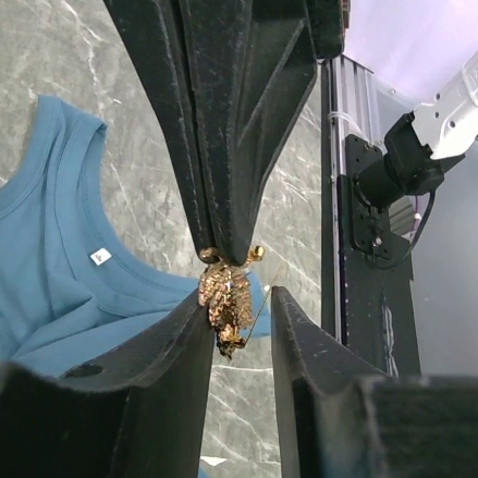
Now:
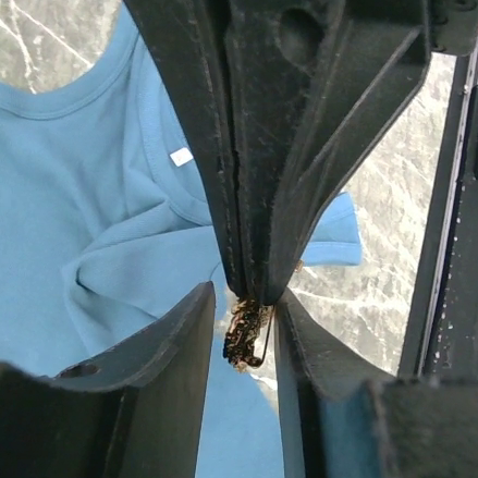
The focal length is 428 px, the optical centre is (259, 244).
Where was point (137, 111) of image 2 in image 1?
[55, 219]
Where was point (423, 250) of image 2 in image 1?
[322, 315]
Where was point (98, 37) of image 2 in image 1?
[11, 156]
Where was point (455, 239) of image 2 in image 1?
[346, 300]
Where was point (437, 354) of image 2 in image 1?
hidden
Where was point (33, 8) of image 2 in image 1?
out of view
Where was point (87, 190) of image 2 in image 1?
[10, 296]
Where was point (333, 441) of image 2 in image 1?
on the gripper
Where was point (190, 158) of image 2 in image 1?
[108, 257]
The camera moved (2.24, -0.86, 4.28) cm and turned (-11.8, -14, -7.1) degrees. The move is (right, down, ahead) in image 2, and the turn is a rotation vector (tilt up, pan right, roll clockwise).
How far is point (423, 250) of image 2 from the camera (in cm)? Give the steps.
Match in image 1: (322, 315)
Lens distortion: small
Without the rotation = (322, 315) rotated by (11.8, 14, 7.1) degrees = (429, 242)
Disparity in y = 242 - 250 = -8 px, too small to triangulate
Estimated depth ≈ 42.8 cm
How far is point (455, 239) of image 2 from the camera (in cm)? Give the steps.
Match in image 1: (346, 300)
Lens distortion: small
Without the rotation = (346, 300) rotated by (11.8, 14, 7.1) degrees = (459, 230)
Disparity in y = 230 - 239 = -9 px, too small to triangulate
Estimated depth ≈ 44.3 cm
